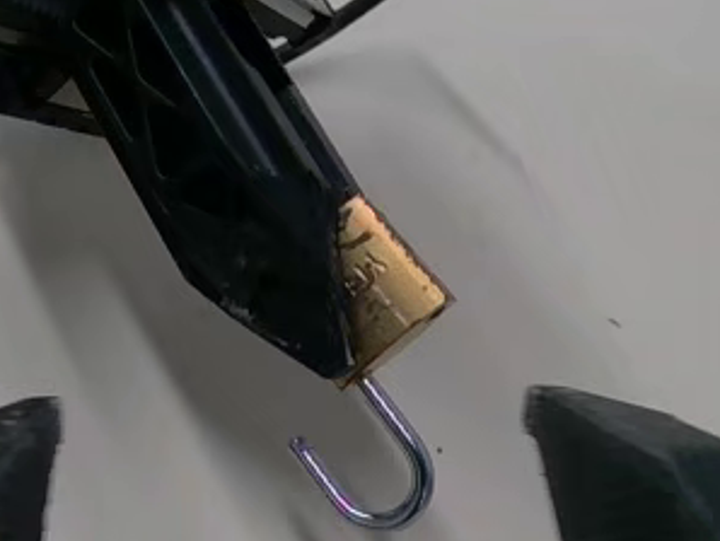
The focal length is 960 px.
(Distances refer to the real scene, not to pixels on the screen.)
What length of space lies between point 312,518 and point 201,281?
0.214ft

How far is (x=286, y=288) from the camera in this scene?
0.466ft

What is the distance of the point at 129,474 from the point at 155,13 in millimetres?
90

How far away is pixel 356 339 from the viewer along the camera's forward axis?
144 millimetres

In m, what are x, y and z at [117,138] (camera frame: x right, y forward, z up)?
(-0.040, 0.155, 0.022)

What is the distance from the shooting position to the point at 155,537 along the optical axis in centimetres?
17.9

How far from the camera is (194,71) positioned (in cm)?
14.8

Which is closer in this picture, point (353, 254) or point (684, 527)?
point (684, 527)

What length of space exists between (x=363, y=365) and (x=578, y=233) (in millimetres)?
137

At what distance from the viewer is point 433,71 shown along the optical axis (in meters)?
0.295

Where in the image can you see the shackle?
(424,476)

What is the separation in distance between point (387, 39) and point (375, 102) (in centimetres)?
2.8

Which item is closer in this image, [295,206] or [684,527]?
[684,527]

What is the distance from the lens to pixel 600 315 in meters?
0.248

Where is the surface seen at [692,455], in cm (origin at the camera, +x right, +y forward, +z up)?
(2.7, 8.3, -1.5)

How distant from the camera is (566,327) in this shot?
0.796ft

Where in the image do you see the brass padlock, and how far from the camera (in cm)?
(382, 288), 14.4 cm

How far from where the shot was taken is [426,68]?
29.6cm
